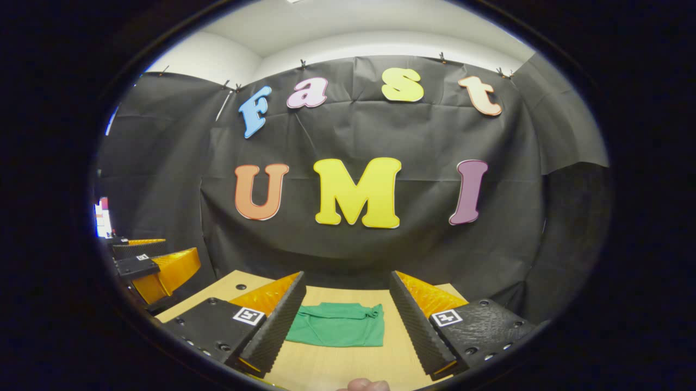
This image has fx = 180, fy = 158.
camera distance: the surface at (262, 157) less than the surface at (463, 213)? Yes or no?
no

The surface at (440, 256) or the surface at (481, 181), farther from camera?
The surface at (440, 256).

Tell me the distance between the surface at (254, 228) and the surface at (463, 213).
Estimated: 96.4 centimetres.

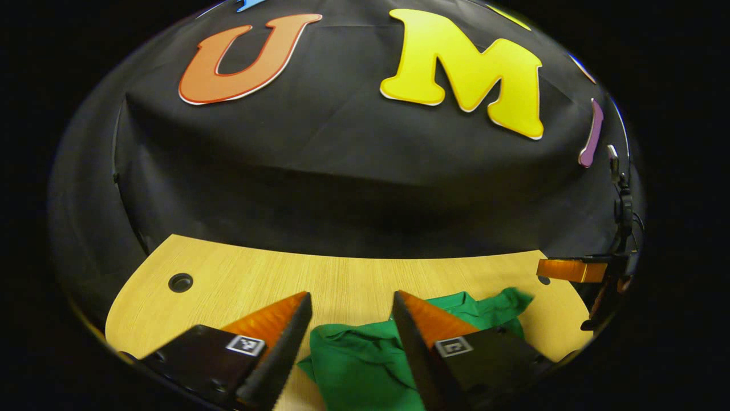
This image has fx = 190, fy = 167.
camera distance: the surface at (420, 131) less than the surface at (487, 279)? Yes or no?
yes

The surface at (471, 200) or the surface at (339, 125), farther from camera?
The surface at (471, 200).

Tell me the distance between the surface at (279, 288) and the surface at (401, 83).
Estimated: 35.0 centimetres.

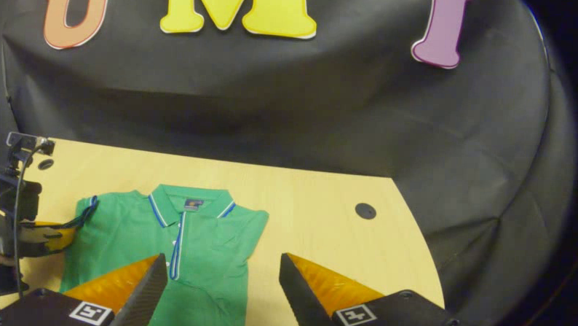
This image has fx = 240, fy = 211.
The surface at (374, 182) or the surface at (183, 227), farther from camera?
The surface at (374, 182).

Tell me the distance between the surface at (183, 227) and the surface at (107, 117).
Estimated: 47.8 centimetres.

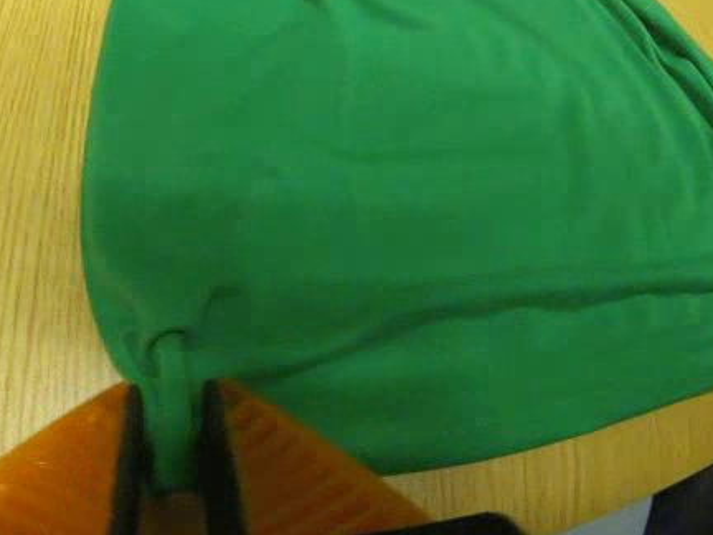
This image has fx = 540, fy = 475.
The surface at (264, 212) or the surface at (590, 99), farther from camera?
The surface at (590, 99).

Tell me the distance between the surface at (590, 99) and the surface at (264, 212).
Estimated: 16.9 centimetres.

